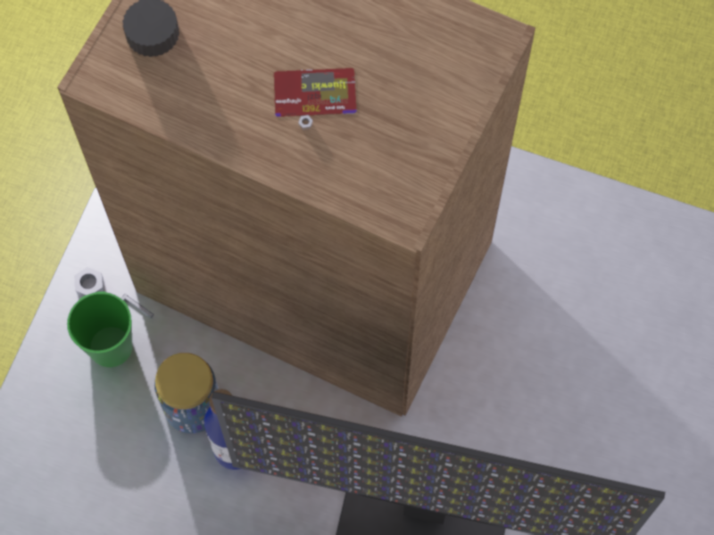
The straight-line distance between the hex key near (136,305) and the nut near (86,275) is 0.09 meters.
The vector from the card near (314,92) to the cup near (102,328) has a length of 0.68 meters.
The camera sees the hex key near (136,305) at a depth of 2.22 meters.
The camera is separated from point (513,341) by 2.21 meters.
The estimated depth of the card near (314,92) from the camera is 1.67 meters.
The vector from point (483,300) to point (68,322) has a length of 0.58 meters.
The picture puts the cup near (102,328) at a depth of 2.21 meters.
